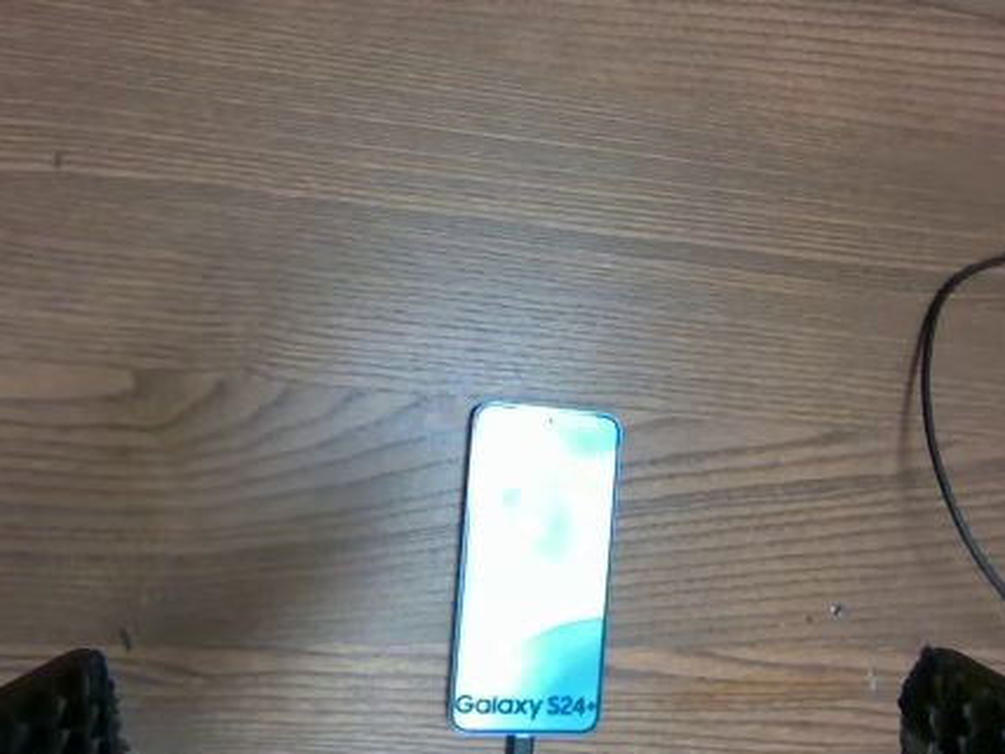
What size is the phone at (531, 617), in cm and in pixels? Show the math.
Actual span ≈ 15.7 cm
Endpoints: (523, 731), (547, 408)
Span in the image = sqrt((547 - 523)^2 + (731 - 408)^2) = 324 px
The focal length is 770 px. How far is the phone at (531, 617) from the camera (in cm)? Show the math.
Distance = focal length * actual span / span in the image = 770 * 15.7 / 324 = 37.3 cm
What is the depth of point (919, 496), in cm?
43.1
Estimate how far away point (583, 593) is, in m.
0.376
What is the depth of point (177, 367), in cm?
34.9
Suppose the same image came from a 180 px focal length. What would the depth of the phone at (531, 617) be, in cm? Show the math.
Distance = focal length * actual span / span in the image = 180 * 15.7 / 324 = 8.7 cm
